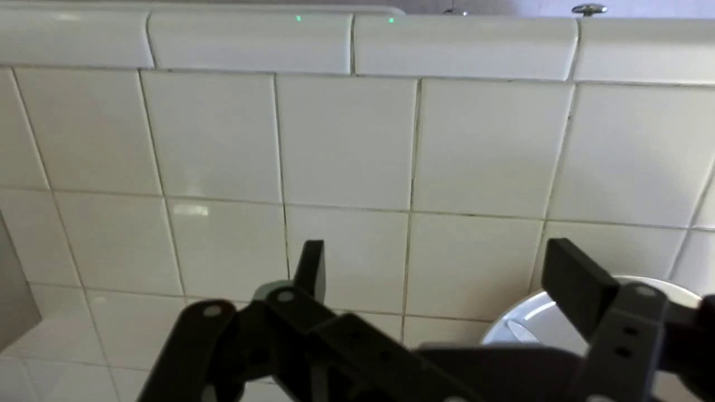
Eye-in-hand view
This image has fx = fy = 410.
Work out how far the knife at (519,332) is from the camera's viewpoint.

375 mm

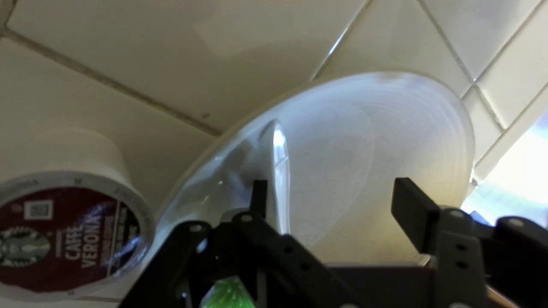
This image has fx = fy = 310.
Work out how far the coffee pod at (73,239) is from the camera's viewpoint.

97 mm

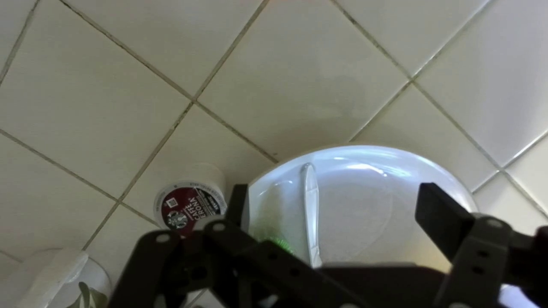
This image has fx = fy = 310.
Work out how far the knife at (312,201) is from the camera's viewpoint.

249 mm

